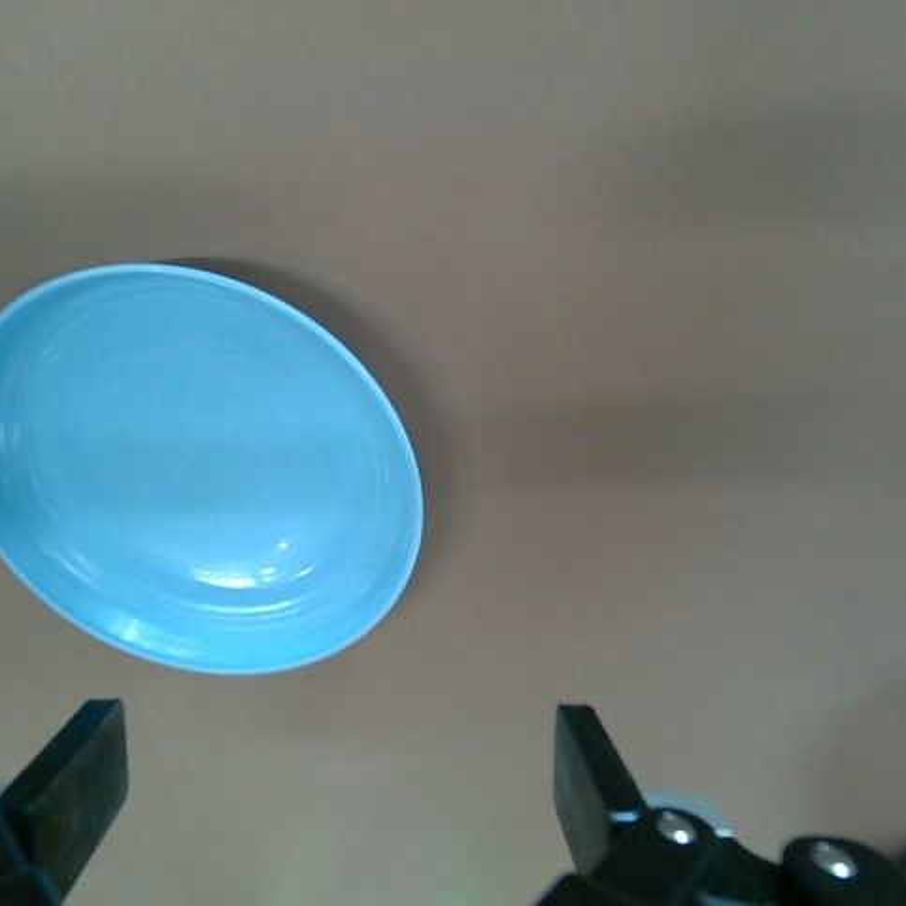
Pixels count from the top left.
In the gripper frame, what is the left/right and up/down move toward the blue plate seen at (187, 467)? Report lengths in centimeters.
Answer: 8 left, then 4 up
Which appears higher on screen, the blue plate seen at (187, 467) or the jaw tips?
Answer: the blue plate seen at (187, 467)
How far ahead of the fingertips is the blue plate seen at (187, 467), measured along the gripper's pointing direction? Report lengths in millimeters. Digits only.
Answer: 163
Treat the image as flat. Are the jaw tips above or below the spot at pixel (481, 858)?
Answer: above
